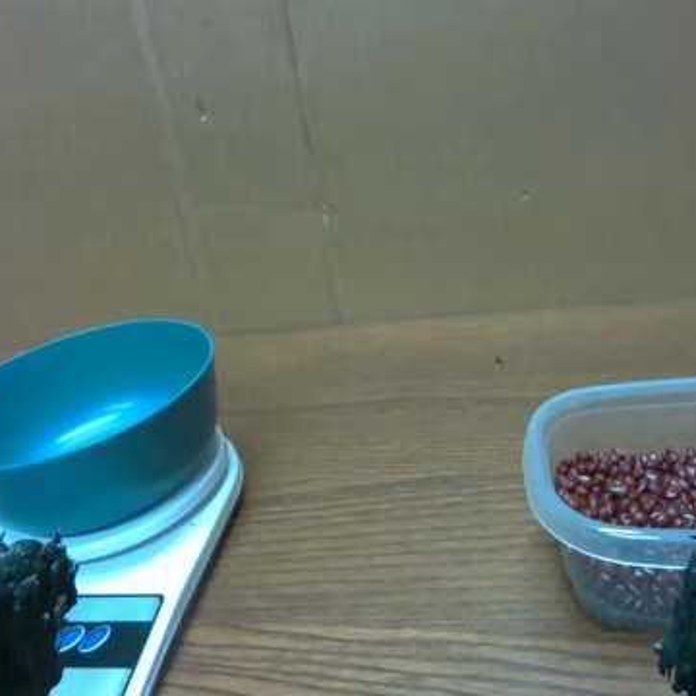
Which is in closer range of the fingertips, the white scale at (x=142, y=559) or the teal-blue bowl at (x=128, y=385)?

white scale

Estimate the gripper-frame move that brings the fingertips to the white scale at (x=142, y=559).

13.1 cm to the left; 17.7 cm down; 19.0 cm forward

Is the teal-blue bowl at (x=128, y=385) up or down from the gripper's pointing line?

down

